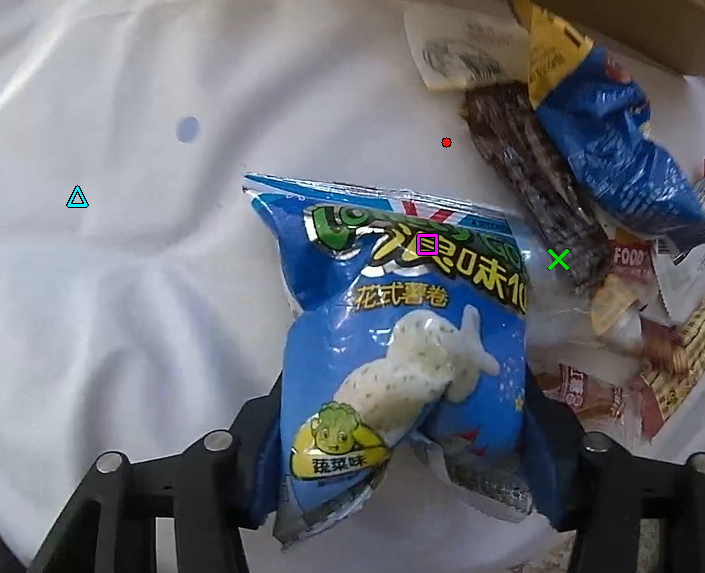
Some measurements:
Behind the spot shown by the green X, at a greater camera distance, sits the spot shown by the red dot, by 28 mm.
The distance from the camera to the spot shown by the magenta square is 91 mm.
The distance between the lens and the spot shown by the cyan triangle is 128 mm.
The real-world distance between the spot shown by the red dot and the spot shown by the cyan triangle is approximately 152 mm.
